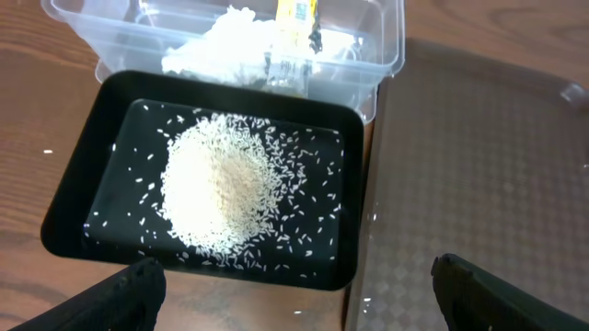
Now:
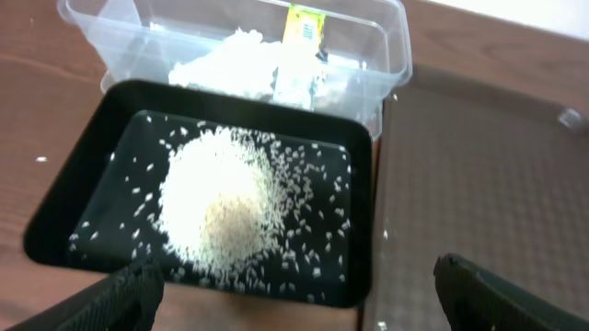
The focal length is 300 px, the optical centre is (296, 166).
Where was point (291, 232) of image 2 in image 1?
[285, 216]
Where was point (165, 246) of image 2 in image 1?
[169, 233]
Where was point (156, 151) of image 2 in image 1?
[155, 140]
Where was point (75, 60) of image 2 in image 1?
[68, 45]
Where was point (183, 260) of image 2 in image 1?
[186, 245]
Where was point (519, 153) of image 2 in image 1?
[515, 131]
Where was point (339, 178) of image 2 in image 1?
[332, 163]
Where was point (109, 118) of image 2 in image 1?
[107, 110]
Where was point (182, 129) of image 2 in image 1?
[179, 117]
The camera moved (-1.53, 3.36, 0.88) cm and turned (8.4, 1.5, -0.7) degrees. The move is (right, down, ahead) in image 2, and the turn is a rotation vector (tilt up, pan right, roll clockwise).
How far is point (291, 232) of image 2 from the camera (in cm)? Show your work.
Same point in image 1: (285, 216)
Lens distortion: small
Without the rotation = (285, 216) rotated by (-8.4, -1.5, 0.7) degrees = (276, 263)
Shift in y = 263 - 232 = 31 px
Pixels from centre = 263 - 166 = 97 px
Depth = (focal length * move down - pixels from centre * move ahead) / shift = (300 * 3.36 - 97 * 0.88) / 31 = (1008 - 85.36) / 31 = 922.64 / 31 = 29.8 cm
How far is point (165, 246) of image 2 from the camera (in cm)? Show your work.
Same point in image 1: (169, 233)
Lens distortion: small
Without the rotation = (169, 233) rotated by (-8.4, -1.5, 0.7) degrees = (152, 280)
Shift in y = 280 - 246 = 34 px
Pixels from centre = 280 - 166 = 114 px
Depth = (focal length * move down - pixels from centre * move ahead) / shift = (300 * 3.36 - 114 * 0.88) / 34 = (1008 - 100.32) / 34 = 907.68 / 34 = 26.7 cm
